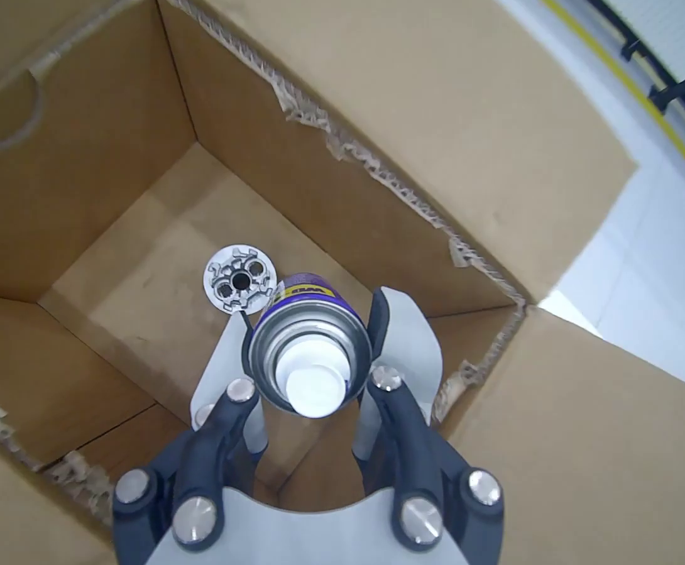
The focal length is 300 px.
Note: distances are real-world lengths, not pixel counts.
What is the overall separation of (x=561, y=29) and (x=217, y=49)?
7.006 ft

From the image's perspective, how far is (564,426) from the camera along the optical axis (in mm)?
154

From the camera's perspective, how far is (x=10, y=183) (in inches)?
6.53

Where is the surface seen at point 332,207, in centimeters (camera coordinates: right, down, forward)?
(-1.0, -5.5, 24.0)

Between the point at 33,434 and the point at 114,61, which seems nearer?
the point at 33,434

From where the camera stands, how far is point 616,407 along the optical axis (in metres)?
0.15

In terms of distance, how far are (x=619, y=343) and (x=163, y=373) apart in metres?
1.68

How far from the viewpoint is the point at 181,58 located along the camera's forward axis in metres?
0.20

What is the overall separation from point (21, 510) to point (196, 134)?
304mm

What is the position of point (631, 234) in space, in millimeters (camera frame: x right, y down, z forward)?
(1313, -214, 1393)

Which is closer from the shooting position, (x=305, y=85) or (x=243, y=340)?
(x=243, y=340)

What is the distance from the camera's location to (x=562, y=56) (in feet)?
4.92

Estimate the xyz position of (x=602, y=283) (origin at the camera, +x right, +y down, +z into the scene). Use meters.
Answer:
(1.095, 0.011, 1.299)

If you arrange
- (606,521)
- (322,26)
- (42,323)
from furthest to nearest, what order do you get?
(42,323) > (322,26) > (606,521)

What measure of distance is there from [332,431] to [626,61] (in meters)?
2.47

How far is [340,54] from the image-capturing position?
0.17 m

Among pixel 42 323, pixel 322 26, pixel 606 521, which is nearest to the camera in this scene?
pixel 606 521

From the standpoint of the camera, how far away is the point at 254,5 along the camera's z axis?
167mm

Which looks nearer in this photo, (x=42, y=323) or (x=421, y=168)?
(x=421, y=168)

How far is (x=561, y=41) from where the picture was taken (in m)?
1.52

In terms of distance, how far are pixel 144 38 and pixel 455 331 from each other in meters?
0.29

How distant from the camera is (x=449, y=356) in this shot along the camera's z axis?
211mm

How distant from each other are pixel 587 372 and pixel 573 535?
79 mm
